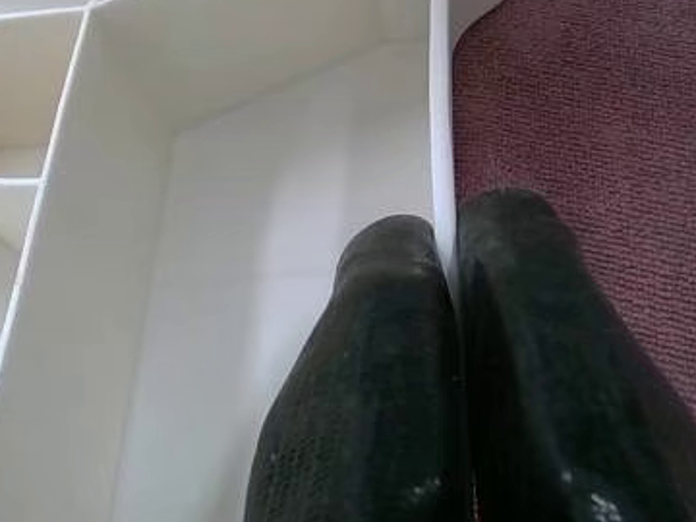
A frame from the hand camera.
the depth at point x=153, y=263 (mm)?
146 mm

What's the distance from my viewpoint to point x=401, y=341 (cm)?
6.7 cm

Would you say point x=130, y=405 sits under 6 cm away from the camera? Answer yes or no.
No

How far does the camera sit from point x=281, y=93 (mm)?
157 mm

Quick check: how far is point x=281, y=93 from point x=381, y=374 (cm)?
10.4 cm

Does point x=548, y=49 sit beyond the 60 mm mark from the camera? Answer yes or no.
Yes

